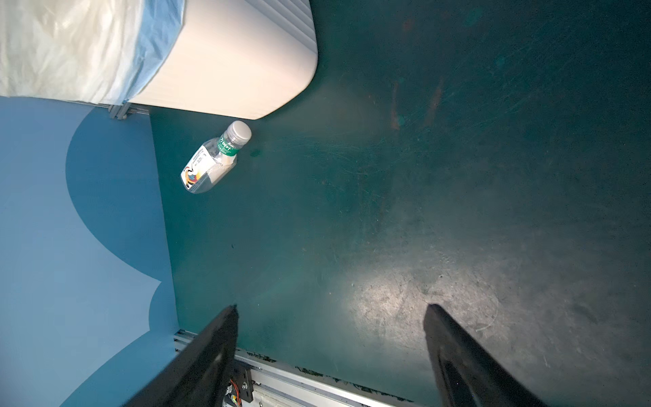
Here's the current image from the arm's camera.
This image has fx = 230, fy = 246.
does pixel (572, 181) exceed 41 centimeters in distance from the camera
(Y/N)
N

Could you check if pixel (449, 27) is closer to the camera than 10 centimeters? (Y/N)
N

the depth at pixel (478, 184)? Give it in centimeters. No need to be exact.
24 centimeters

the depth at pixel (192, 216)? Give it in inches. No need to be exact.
25 inches

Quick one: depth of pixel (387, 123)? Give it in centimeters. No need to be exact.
29 centimeters

